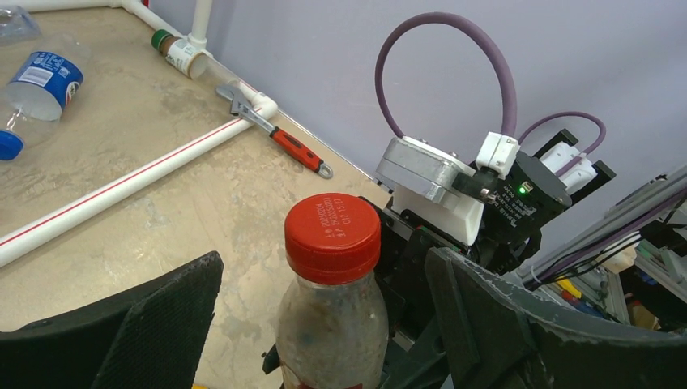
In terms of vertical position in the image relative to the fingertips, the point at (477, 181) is further up.
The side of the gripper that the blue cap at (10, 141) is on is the left.
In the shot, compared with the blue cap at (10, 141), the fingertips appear lower.
